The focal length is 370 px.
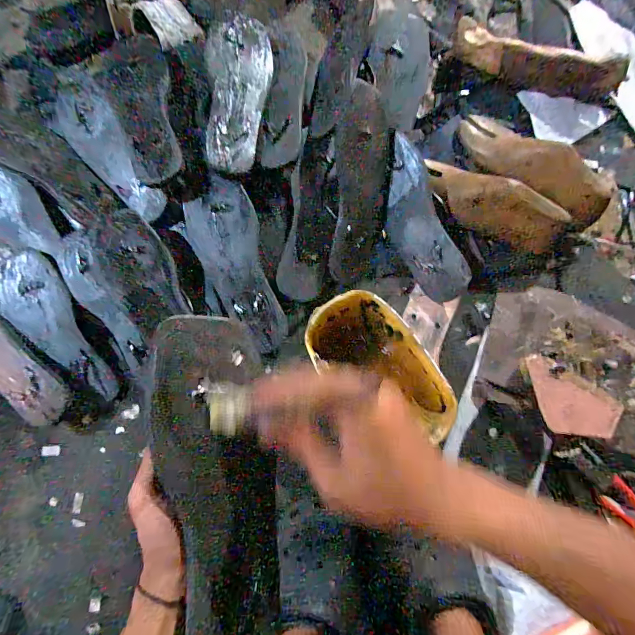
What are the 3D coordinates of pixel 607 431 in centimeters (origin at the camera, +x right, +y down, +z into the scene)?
(36.7, 14.5, 46.9)

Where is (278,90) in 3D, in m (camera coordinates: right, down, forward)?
(-0.057, -0.333, 0.542)

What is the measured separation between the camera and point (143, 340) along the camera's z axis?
0.485 metres

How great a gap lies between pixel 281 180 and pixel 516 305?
37.2 centimetres

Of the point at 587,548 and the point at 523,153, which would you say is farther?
the point at 523,153

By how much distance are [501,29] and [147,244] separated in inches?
27.40

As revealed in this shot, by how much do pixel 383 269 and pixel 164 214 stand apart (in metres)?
0.315

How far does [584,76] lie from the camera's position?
57.0 cm

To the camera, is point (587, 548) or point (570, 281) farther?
point (570, 281)

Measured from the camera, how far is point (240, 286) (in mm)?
507

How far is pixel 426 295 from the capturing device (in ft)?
1.730

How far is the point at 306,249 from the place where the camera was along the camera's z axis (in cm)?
52.5

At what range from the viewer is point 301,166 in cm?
52.8

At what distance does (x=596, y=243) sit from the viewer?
57.3 cm

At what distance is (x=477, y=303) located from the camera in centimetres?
53.2

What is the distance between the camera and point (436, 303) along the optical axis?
0.524m

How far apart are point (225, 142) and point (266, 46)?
0.175m

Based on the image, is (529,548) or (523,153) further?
(523,153)

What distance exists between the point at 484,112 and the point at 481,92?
0.032 metres

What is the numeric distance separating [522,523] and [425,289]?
324mm

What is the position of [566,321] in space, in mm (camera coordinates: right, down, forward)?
(343, 5, 511)
